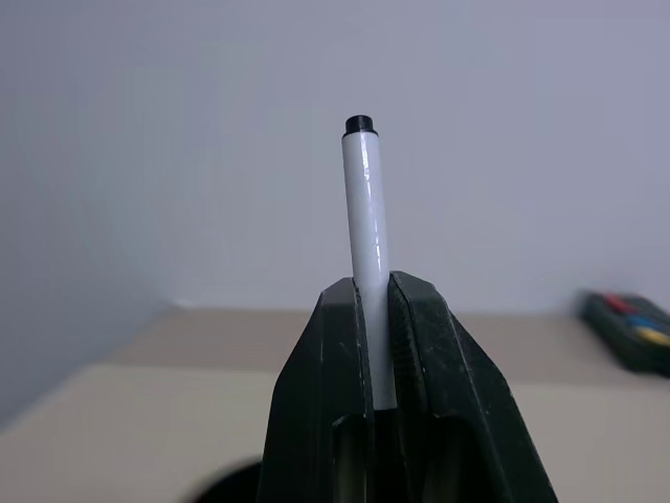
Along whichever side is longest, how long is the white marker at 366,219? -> 68 millimetres end to end.
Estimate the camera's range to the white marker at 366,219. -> Its depth is about 95 millimetres.
